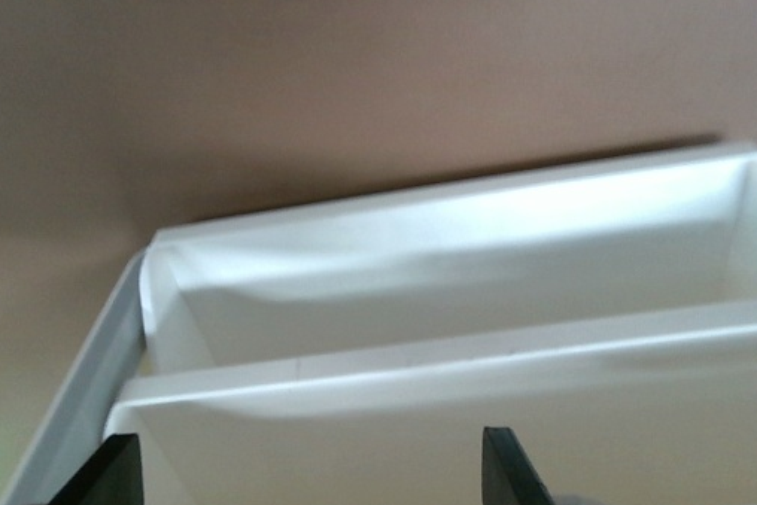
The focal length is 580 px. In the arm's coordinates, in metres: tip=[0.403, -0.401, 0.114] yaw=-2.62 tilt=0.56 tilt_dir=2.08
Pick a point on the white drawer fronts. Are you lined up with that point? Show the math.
White drawer fronts: pixel (467, 262)
Going straight down, the gripper lands at: (327, 230)
Gap right in the picture ≈ 0.059 m
Gap up in the picture ≈ -0.017 m
Picture right, in the arm's axes = (cos(yaw), sin(yaw)) = (cos(-2.62), sin(-2.62)) = (-0.867, -0.498)
Picture up, in the arm's axes = (-sin(yaw), cos(yaw)) = (0.498, -0.867)
Move = gap right × picture right + gap up × picture up = 0.059 × (-0.867, -0.498) + (-0.017) × (0.498, -0.867) = (-0.060, -0.015) m
Goal = tip + move = (0.403, -0.401) + (-0.060, -0.015) = (0.343, -0.416) m
Length of the move = √((-0.060)² + (-0.015)²) = 0.062 m
Lined up (within 0.02 m)? 0.062 ≥ 0.02, so no
